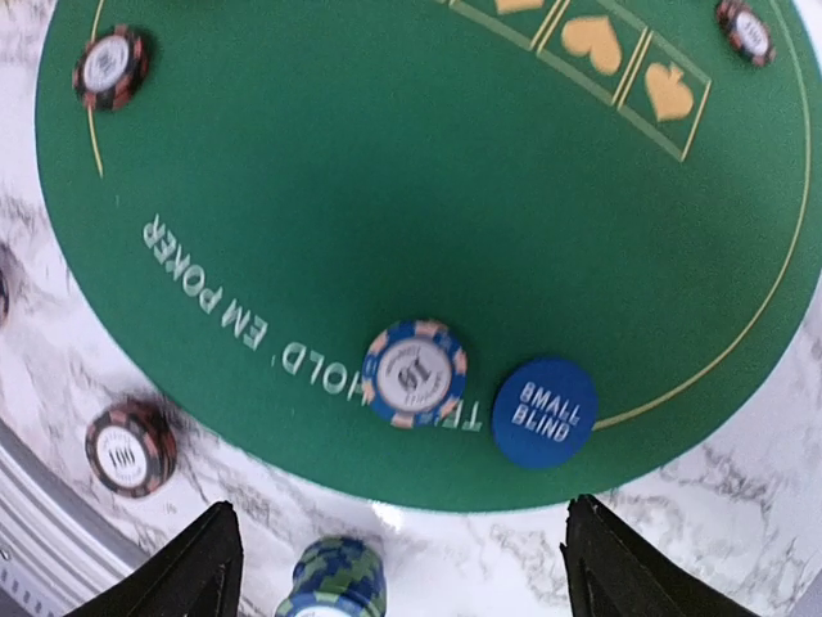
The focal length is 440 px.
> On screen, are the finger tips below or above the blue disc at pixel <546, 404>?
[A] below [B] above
[A] below
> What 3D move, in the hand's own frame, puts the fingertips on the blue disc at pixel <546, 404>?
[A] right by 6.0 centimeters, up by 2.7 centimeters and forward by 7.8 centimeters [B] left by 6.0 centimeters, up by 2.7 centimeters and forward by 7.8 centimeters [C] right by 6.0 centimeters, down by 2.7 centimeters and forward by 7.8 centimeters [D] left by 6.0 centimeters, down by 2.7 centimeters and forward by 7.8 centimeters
[C] right by 6.0 centimeters, down by 2.7 centimeters and forward by 7.8 centimeters
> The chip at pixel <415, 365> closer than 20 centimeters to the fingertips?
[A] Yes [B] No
[A] Yes
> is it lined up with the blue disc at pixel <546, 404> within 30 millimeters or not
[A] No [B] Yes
[A] No
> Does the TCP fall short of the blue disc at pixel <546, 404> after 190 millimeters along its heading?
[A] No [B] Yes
[A] No
